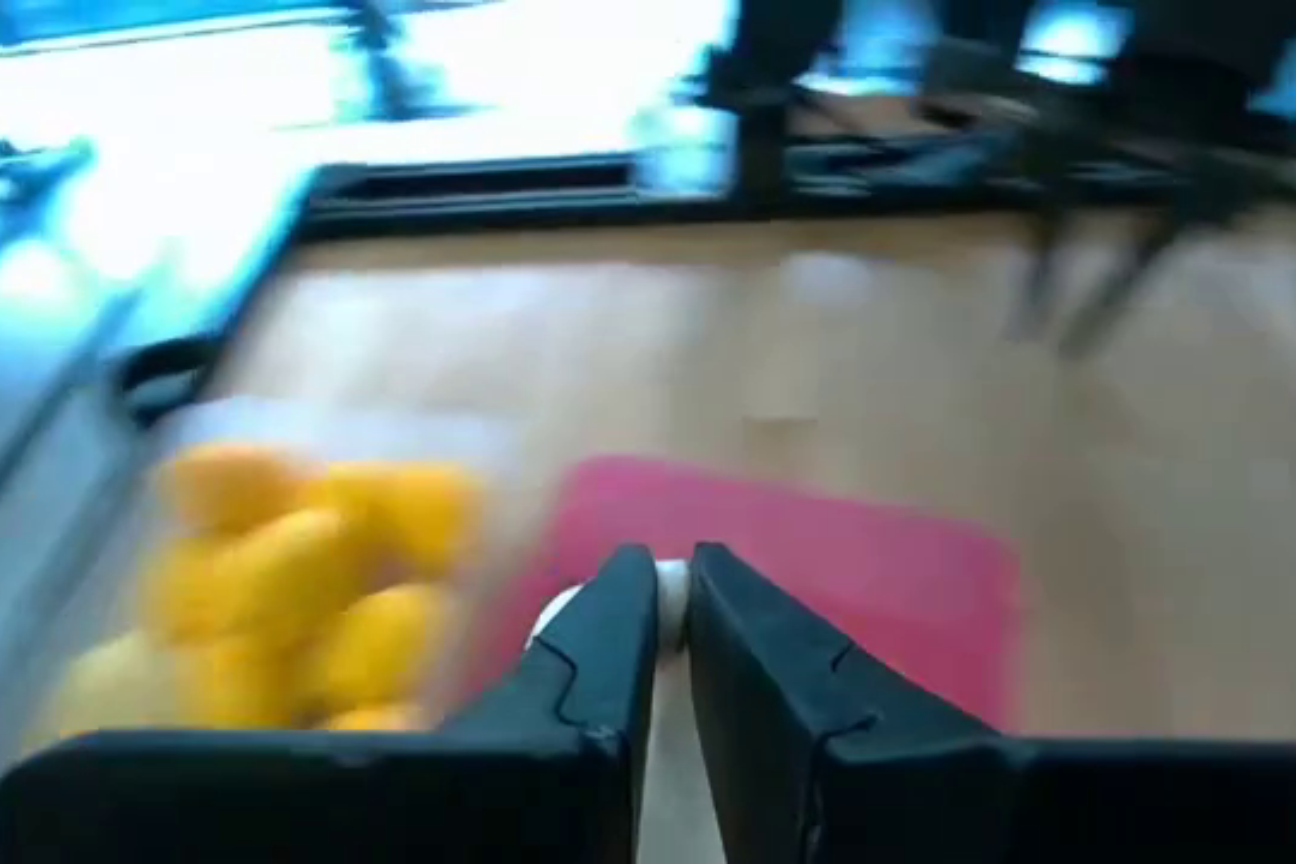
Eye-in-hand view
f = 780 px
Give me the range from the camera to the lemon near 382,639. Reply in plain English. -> The distance between the lens and the lemon near 382,639 is 0.327 m.
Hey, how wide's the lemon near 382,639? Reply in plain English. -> The lemon near 382,639 measures 0.051 m across.
